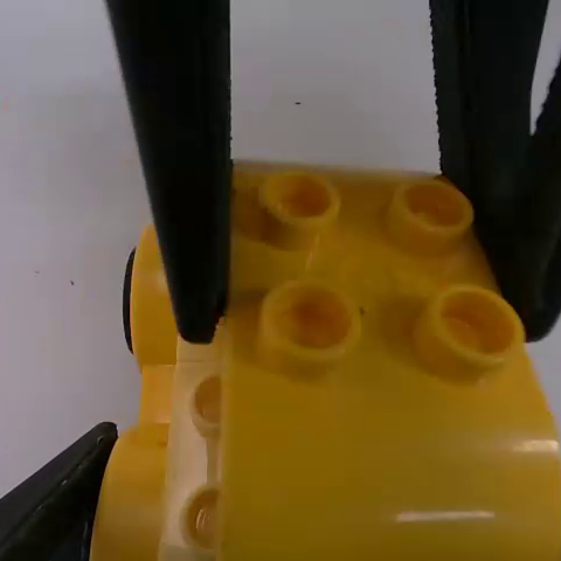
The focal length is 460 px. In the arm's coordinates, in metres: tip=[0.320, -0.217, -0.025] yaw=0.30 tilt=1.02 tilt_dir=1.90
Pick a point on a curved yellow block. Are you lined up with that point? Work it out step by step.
Curved yellow block: pixel (379, 431)
Where the gripper would land, going straight down: (263, 450)
Gap right in the picture ≈ 0.014 m
Gap up in the picture ≈ -0.010 m (measured parallel to the ground, though from here the point appears above the landing spot)
Picture right, in the arm's axes = (cos(yaw), sin(yaw)) = (cos(0.30), sin(0.30)) = (0.955, 0.296)
Picture up, in the arm's axes = (-sin(yaw), cos(yaw)) = (-0.296, 0.955)
Move = gap right × picture right + gap up × picture up = 0.014 × (0.955, 0.296) + (-0.010) × (-0.296, 0.955) = (0.016, -0.005) m
Target = tip + move = (0.320, -0.217) + (0.016, -0.005) = (0.336, -0.222) m
Distance to move = √(0.016² + (-0.005)²) = 0.017 m
Lined up (within 0.02 m)? 0.017 < 0.02, so yes
